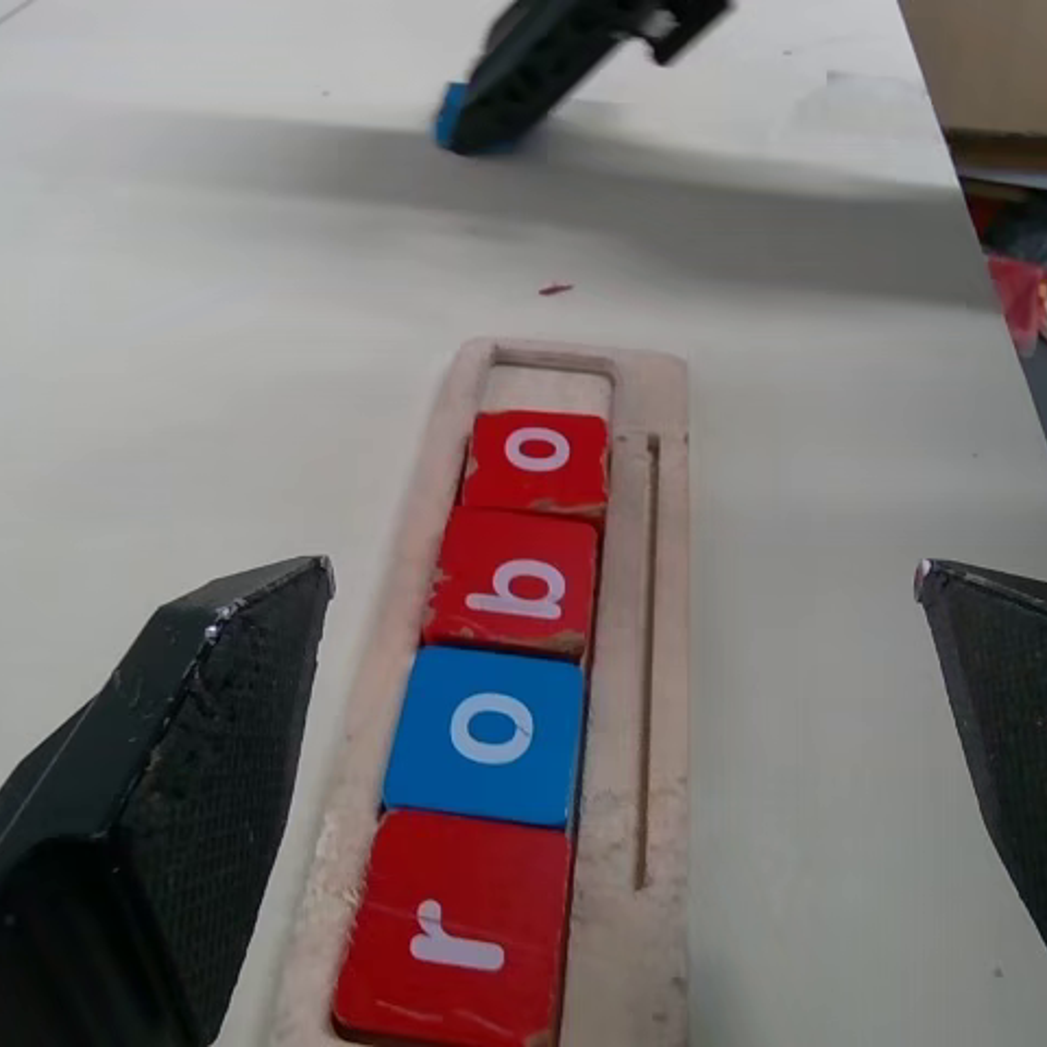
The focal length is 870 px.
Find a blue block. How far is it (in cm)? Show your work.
Location: (487, 742)
Edge pixels: (399, 725), (579, 746)
Apparent span = sqrt((579 - 399)^2 + (746 - 725)^2) = 181 px
Actual span: about 3.1 cm
Distance = focal length * actual span / apparent span = 870 * 3.1 / 181 = 14.9 cm
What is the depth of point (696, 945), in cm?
13.7
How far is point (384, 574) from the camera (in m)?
0.182
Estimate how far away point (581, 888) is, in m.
0.137
